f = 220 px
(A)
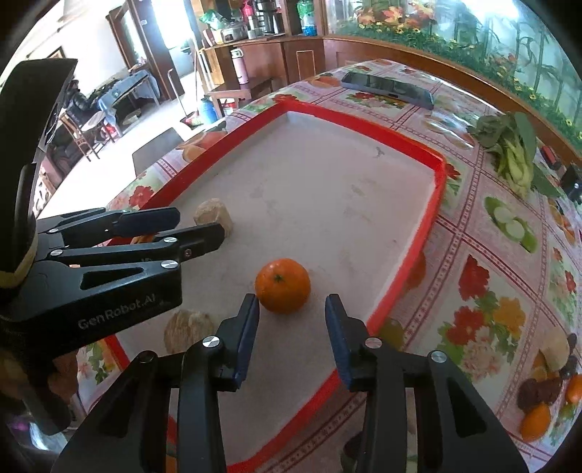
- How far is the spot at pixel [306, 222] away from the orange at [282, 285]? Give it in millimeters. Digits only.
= 67
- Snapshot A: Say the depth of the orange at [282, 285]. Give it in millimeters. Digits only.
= 122
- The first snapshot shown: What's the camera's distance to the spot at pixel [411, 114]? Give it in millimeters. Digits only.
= 254
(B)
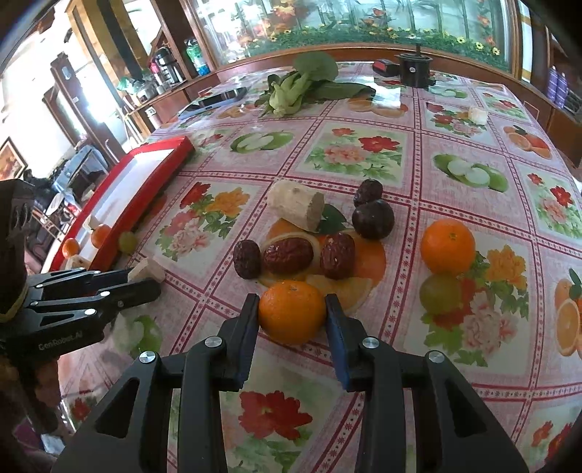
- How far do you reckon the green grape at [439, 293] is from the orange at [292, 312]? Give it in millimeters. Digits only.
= 79
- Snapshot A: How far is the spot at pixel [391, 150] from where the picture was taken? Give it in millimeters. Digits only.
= 197
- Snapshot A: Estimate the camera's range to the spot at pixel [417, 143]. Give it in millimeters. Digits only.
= 172
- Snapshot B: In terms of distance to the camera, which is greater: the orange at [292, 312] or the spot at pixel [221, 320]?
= spot at pixel [221, 320]
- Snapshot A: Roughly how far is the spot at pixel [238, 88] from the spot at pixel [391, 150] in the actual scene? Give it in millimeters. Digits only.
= 1302
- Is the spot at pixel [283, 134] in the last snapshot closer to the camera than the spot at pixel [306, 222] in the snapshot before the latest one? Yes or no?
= No.
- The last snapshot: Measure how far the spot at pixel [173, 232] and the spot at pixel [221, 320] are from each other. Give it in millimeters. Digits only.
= 112
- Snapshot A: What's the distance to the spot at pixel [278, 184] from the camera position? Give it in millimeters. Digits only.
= 199
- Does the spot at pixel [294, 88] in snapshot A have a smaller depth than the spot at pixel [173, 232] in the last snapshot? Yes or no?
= No.
